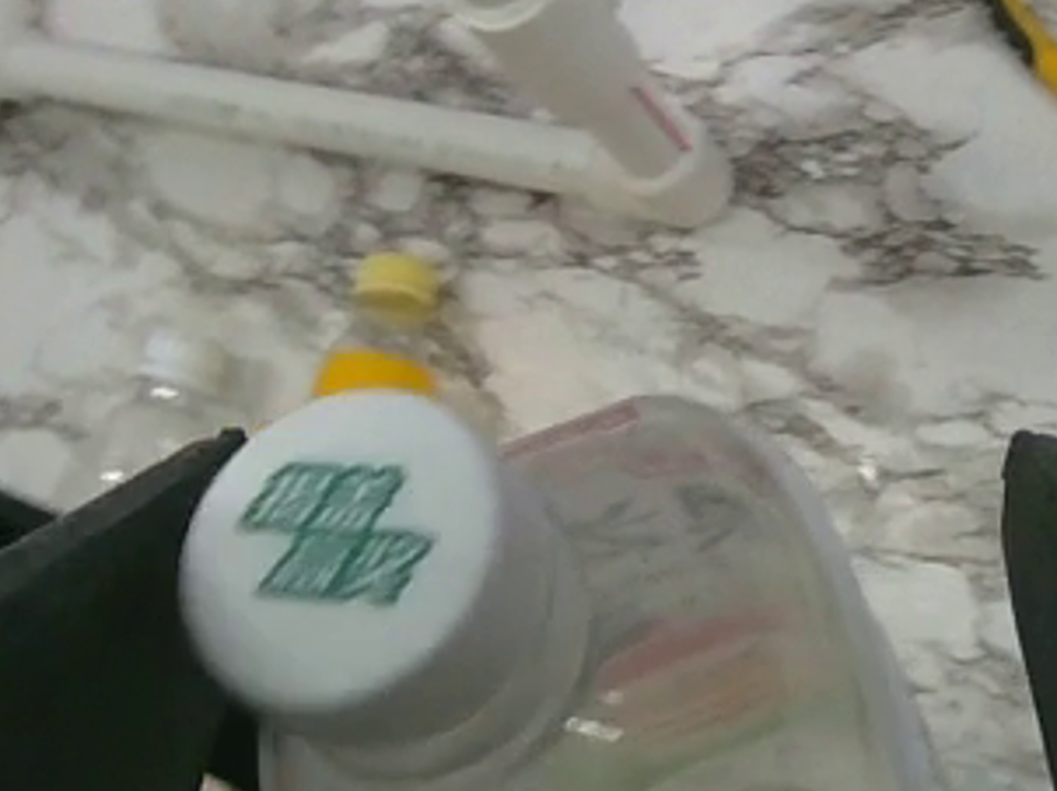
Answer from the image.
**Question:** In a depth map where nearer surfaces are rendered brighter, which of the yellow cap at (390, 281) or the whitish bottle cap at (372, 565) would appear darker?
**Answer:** The yellow cap.

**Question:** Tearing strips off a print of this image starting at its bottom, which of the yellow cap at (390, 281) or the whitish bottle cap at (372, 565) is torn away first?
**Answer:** The whitish bottle cap.

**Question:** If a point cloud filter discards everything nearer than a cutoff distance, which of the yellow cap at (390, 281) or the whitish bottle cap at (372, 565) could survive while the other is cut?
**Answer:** The yellow cap.

